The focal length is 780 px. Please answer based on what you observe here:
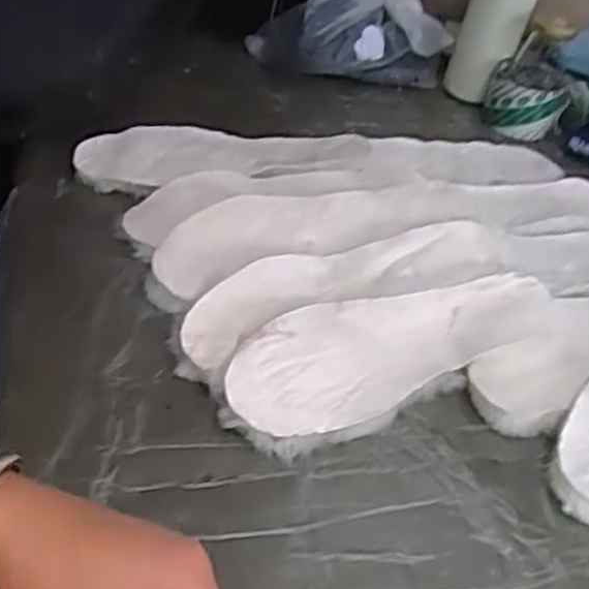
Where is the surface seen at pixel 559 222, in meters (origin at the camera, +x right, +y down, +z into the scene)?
(0.244, -0.066, 0.720)

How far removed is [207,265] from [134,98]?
0.36m

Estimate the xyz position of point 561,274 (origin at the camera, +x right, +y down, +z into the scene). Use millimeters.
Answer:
(225, -17, 661)

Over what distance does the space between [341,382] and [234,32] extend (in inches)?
18.28

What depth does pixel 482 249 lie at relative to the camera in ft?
2.03

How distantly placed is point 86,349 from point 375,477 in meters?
0.22

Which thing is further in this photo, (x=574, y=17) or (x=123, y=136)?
(x=574, y=17)

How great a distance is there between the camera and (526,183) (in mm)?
769

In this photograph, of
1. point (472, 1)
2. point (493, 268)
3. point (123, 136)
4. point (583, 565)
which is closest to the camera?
point (583, 565)

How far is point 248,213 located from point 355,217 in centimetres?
9.0

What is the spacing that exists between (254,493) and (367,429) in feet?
0.29

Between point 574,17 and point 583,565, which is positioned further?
point 574,17

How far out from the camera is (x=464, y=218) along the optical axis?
643mm

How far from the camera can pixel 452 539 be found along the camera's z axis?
47.0 centimetres

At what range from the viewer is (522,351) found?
571 millimetres

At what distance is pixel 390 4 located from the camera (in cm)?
85.7

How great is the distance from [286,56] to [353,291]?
0.37m

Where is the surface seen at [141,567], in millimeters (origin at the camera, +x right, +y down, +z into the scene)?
(-61, 108, 305)

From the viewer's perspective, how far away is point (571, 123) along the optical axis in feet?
2.84

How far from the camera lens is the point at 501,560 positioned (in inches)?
18.26

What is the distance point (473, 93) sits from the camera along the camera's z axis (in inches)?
35.09

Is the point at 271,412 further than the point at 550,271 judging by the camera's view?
No

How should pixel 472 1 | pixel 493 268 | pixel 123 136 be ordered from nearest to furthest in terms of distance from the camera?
pixel 493 268 → pixel 123 136 → pixel 472 1
